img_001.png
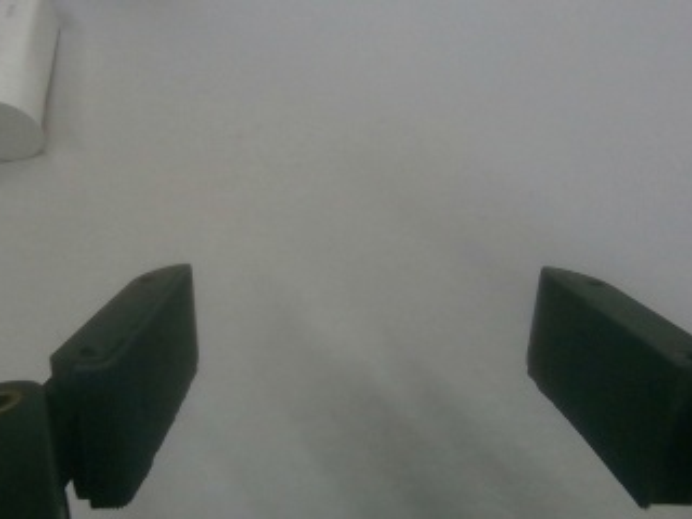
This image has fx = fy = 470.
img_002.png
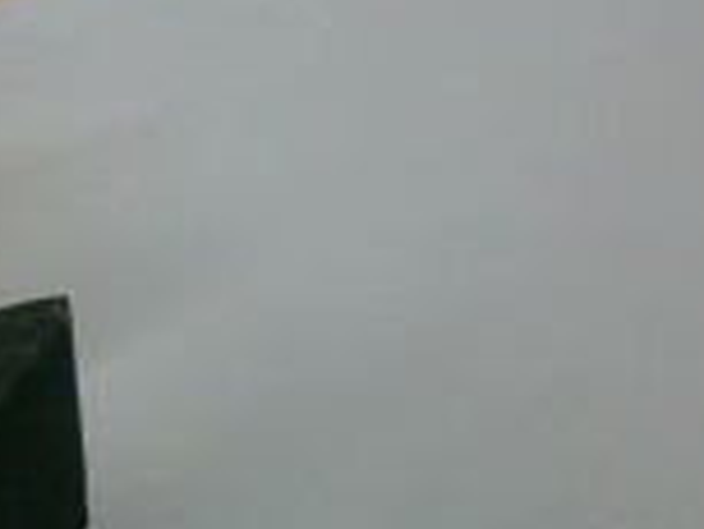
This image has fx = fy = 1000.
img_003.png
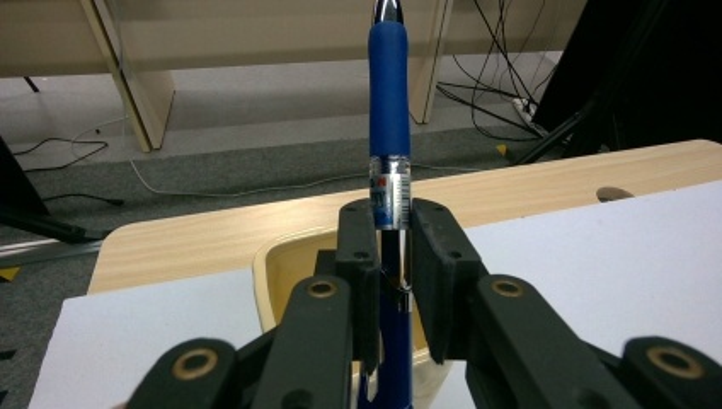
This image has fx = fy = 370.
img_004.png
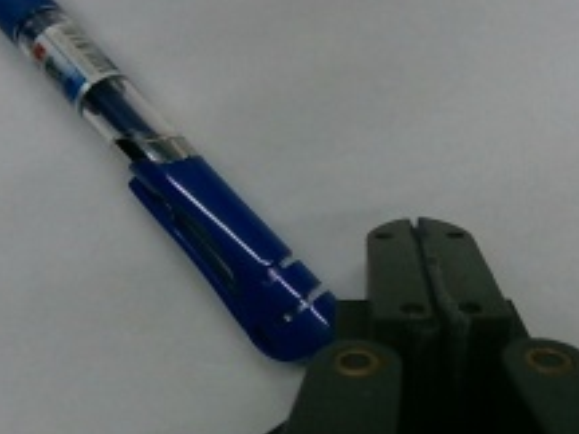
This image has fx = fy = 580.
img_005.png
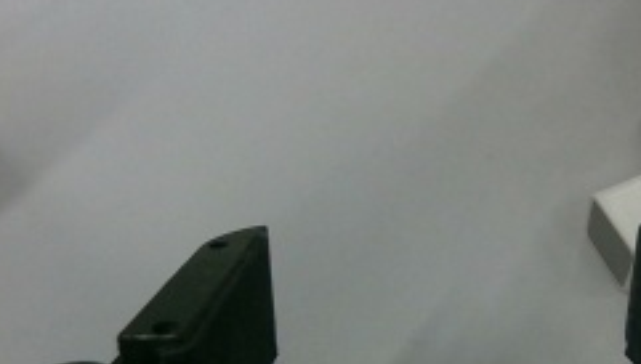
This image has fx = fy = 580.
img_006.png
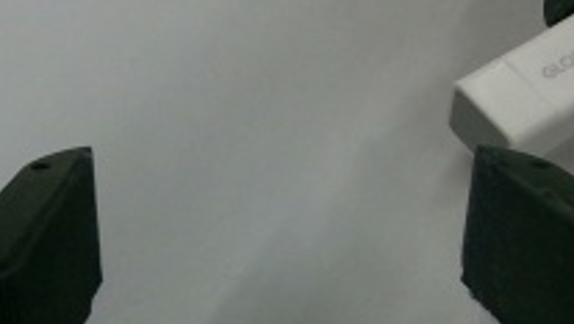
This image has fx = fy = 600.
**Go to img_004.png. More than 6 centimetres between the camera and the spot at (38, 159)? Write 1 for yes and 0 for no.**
1

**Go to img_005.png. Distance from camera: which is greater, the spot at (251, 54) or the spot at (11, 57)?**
The spot at (11, 57).

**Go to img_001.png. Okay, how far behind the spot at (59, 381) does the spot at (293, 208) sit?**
Roughly 10.6 centimetres.

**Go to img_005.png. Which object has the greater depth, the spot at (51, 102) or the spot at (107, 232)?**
The spot at (51, 102).

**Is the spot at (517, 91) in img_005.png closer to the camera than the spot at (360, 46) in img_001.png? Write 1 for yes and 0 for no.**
1

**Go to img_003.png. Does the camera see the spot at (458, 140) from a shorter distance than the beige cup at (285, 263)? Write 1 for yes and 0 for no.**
0

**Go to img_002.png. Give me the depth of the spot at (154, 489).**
Roughly 21.4 centimetres.

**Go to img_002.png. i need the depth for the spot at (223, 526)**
Roughly 20.7 centimetres.

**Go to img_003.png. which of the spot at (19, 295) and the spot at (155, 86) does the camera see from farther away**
The spot at (155, 86).

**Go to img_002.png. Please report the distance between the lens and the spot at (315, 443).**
Roughly 22.1 centimetres.

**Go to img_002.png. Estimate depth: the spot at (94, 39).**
Roughly 33.7 centimetres.

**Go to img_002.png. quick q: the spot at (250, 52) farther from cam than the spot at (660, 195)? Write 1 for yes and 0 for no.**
1

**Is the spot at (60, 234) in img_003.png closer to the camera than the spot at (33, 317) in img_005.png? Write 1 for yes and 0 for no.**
0

